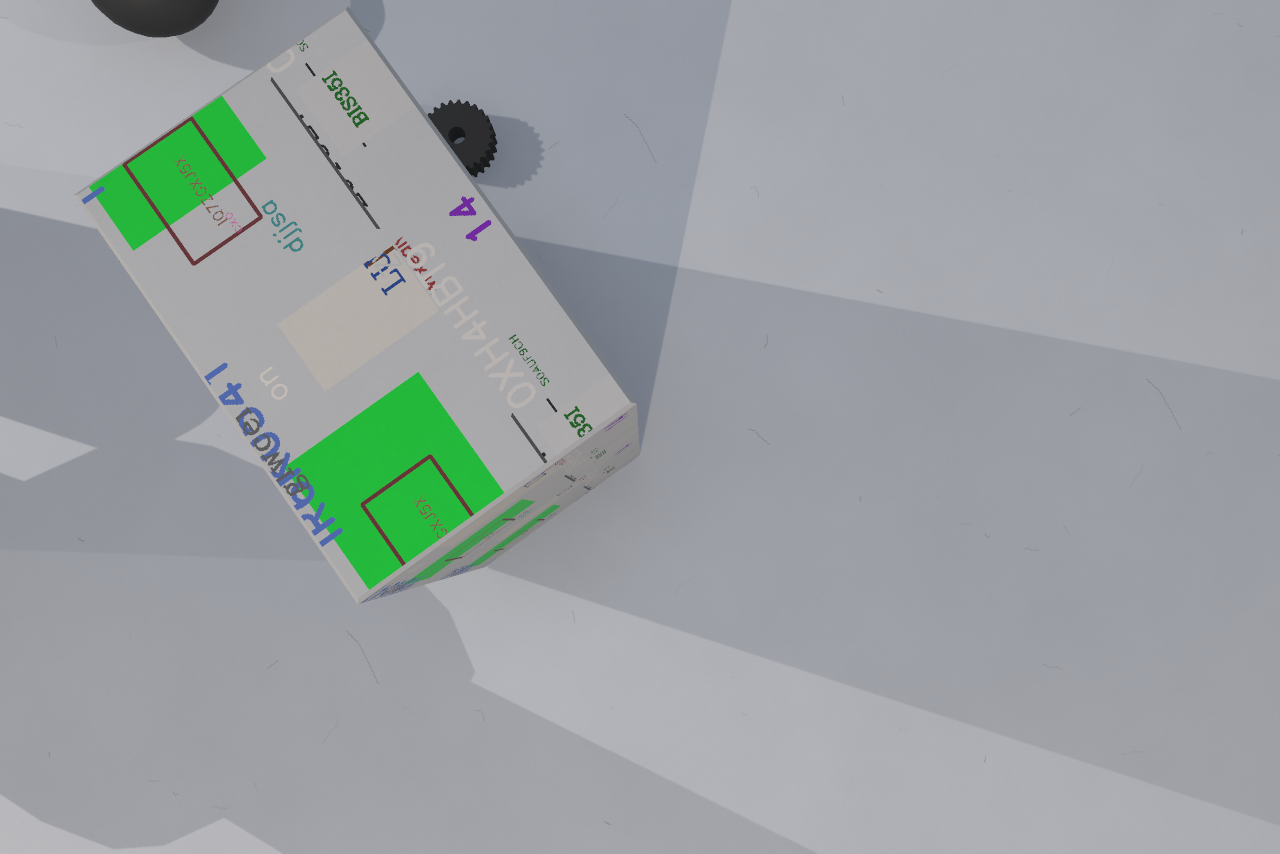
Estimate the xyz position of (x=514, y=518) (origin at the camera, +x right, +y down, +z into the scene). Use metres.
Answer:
(-0.029, 0.021, 0.255)

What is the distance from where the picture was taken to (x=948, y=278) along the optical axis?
0.362 m

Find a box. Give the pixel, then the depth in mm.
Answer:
(365, 316), 201 mm

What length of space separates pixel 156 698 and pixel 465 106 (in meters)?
0.211

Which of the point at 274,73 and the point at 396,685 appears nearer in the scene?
the point at 274,73

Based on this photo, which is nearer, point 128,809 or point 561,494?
point 561,494

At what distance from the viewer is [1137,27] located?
36.9 centimetres

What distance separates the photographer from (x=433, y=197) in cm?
20.3

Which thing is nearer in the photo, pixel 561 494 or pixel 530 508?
pixel 530 508

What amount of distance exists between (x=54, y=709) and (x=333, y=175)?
0.782 ft

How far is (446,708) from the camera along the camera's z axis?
1.153ft

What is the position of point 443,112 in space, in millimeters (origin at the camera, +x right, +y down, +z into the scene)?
(-63, -101, 357)

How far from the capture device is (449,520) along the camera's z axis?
19.8cm

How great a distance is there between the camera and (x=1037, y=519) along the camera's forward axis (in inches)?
14.00

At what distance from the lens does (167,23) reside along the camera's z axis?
0.345m

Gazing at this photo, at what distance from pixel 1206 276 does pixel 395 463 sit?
0.285 metres

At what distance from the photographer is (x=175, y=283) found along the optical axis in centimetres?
20.1

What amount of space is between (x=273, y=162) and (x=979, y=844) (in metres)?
0.286
